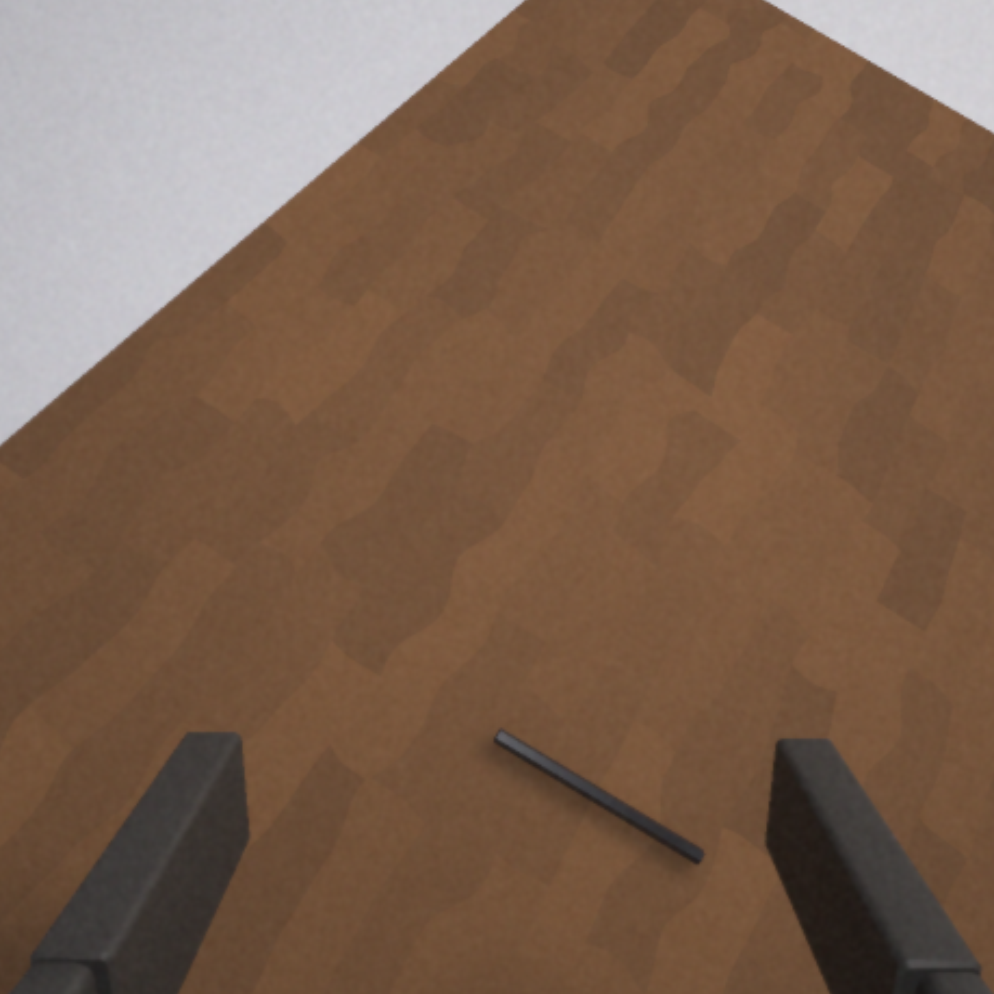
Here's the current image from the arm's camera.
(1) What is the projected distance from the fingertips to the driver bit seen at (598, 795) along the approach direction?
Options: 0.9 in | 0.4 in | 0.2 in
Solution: 0.9 in
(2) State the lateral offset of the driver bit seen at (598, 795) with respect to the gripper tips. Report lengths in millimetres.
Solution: right by 17 mm
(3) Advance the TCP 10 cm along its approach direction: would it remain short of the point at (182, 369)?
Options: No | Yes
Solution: No
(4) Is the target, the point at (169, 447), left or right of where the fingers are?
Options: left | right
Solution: left
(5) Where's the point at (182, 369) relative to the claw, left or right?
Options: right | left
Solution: left
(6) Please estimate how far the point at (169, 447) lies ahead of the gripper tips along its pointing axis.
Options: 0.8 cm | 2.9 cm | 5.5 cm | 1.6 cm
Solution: 5.5 cm
